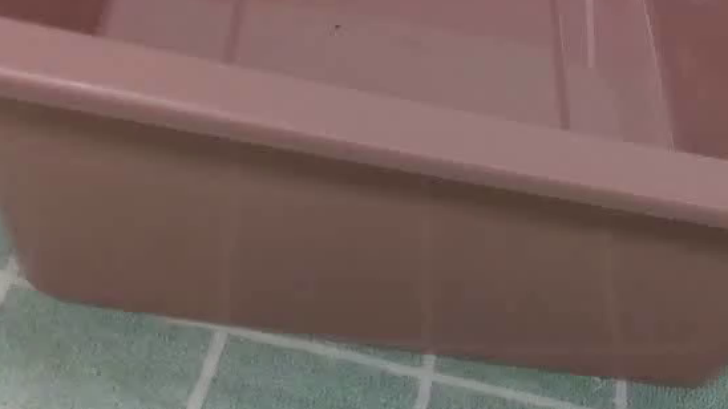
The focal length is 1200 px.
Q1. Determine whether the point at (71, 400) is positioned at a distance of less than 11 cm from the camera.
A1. no

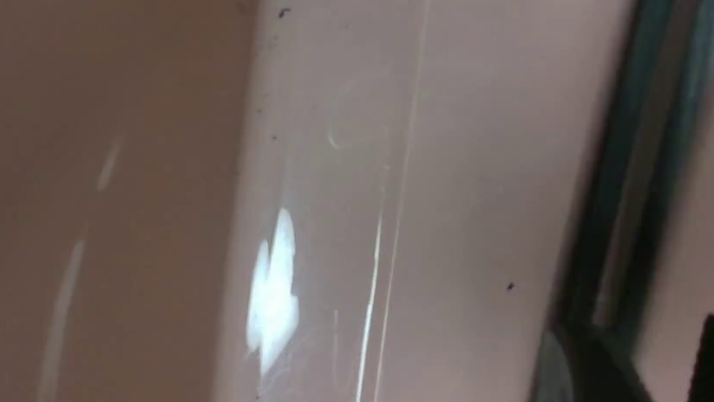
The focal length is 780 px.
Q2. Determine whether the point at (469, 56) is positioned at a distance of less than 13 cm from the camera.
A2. no

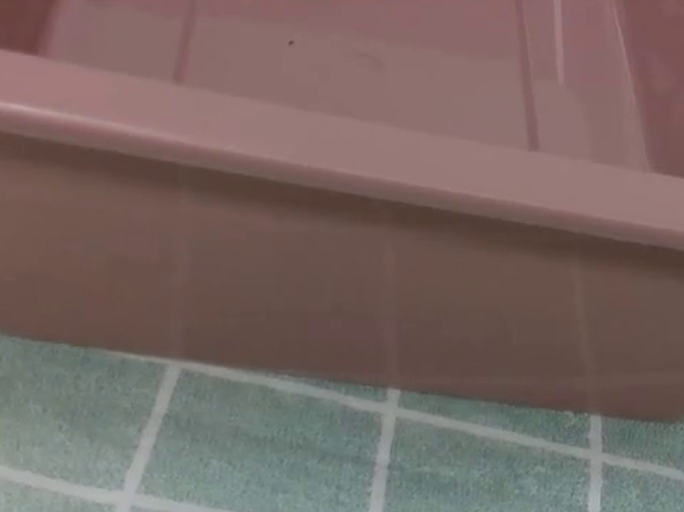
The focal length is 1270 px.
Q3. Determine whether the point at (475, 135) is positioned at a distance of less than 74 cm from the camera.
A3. yes

